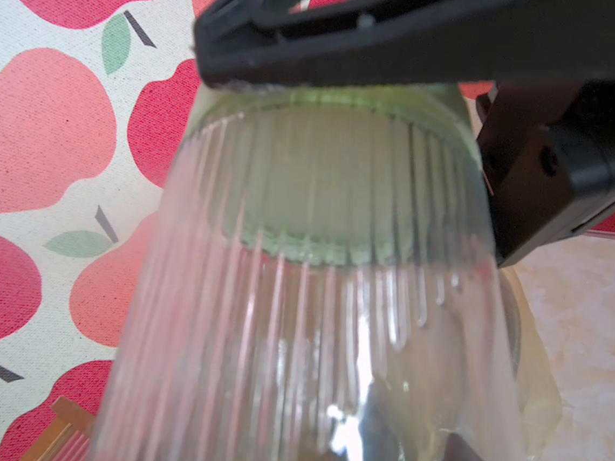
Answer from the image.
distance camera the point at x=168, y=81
47.0 centimetres
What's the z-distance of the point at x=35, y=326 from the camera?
39.0 centimetres
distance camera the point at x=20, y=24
37.2 centimetres
